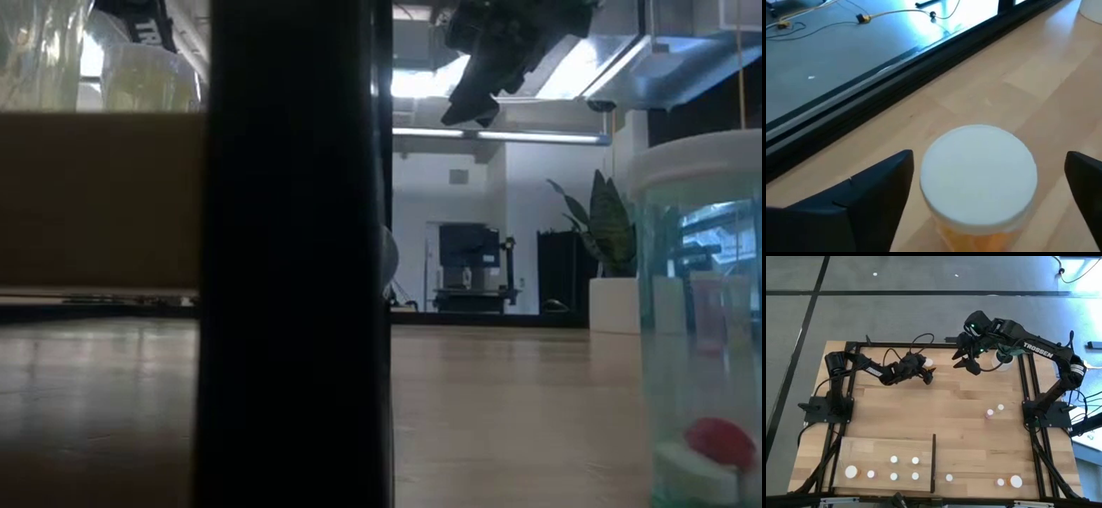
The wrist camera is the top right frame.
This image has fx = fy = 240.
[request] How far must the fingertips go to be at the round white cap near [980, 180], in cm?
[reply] Around 2.1 centimetres.
